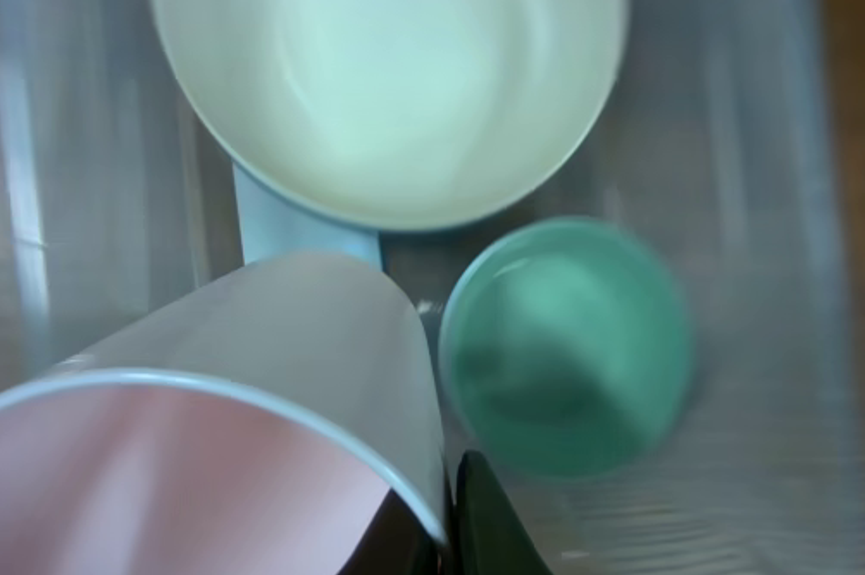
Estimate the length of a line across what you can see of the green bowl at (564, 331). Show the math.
Actual span ≈ 12.0 cm
Edge pixels: (564, 219), (564, 476)
Span in the image = 476 − 219 = 257 px
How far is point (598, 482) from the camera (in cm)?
32.8
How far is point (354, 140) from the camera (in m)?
0.284
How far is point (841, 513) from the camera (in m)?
0.359
